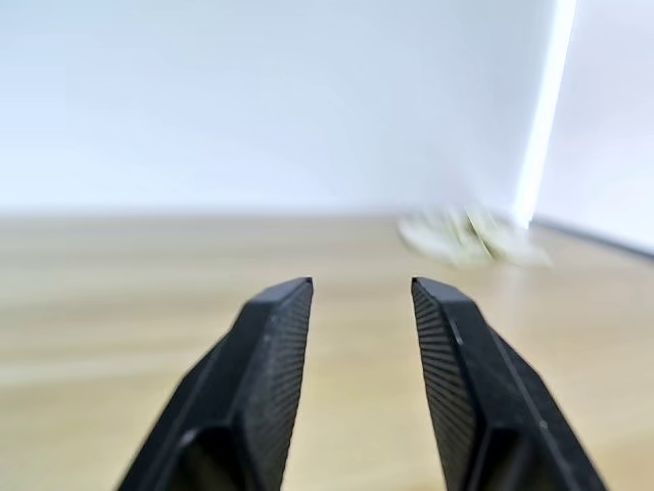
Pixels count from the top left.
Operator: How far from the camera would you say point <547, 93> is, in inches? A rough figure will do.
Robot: 29
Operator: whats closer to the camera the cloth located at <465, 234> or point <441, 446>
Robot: point <441, 446>
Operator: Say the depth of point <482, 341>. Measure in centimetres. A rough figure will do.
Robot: 7
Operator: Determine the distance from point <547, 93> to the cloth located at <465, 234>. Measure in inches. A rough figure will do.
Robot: 17
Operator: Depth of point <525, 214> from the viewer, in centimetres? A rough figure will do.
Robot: 82
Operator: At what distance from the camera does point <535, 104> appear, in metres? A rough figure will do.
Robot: 0.76
